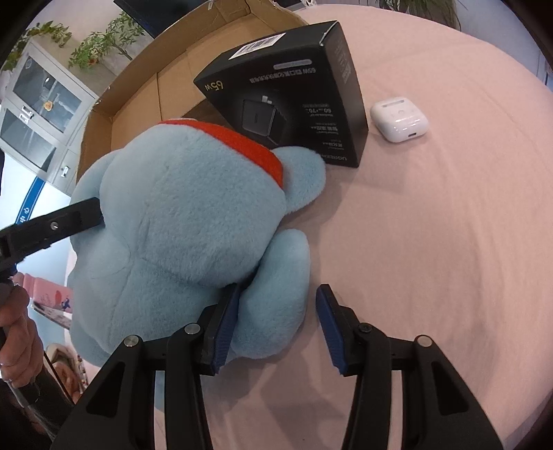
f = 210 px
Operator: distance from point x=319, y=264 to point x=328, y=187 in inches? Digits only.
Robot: 2.3
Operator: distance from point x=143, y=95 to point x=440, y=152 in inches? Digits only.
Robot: 19.5
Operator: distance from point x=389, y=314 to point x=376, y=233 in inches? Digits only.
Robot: 2.1
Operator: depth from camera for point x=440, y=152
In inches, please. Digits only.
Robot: 4.8
